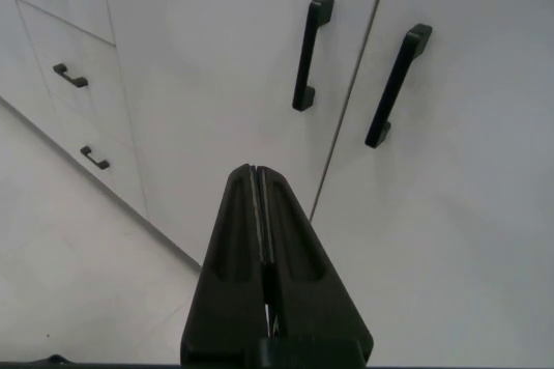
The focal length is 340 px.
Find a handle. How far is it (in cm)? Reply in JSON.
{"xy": [414, 41], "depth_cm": 24.5}
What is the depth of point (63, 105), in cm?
86.6
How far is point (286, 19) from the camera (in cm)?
32.6
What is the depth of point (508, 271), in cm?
29.9
